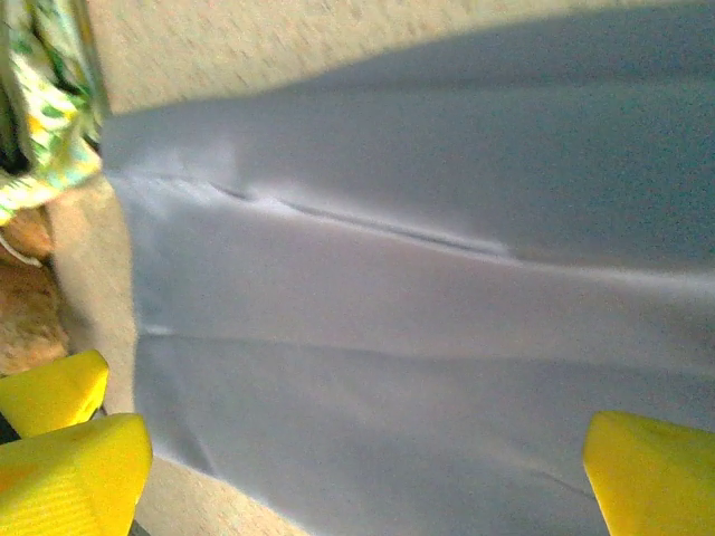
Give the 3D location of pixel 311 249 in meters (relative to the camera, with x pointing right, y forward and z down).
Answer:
(-0.023, 0.207, -0.011)

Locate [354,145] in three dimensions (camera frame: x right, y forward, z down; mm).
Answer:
(-2, 175, -51)

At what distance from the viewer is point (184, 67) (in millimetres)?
242

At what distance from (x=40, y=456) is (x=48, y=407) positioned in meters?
0.20

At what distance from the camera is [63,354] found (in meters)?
0.45

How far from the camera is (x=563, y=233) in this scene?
0.13m

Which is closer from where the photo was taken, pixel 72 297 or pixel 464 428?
pixel 464 428

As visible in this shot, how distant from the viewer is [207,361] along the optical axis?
0.31 meters

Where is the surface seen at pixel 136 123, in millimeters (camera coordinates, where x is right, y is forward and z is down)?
(-144, 281, -97)

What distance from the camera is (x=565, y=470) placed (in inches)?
5.78

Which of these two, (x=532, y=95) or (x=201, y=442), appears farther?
(x=201, y=442)

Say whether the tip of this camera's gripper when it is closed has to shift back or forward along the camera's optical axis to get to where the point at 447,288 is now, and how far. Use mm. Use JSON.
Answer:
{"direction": "forward", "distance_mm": 69}

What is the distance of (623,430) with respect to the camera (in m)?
0.08

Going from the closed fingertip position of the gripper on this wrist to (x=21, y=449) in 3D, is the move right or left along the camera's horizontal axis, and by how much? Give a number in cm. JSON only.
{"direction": "left", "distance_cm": 6.0}

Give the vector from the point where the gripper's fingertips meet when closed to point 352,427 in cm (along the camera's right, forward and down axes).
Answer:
(-0.5, 12.4, 4.2)

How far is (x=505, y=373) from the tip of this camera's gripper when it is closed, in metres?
0.08

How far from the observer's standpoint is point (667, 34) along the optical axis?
10.4cm

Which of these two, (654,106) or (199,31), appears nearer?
(654,106)

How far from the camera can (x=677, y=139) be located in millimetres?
107

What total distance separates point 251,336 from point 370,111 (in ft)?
0.50

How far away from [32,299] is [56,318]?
0.126ft

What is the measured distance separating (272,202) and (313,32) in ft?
0.26

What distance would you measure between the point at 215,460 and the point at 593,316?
0.29m

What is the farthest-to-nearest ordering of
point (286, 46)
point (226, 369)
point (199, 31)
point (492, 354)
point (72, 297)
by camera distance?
point (72, 297) > point (226, 369) > point (199, 31) > point (286, 46) > point (492, 354)

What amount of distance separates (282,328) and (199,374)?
0.391 feet

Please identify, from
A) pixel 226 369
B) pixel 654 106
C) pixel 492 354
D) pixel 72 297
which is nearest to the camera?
pixel 654 106

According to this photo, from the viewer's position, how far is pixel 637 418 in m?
0.08
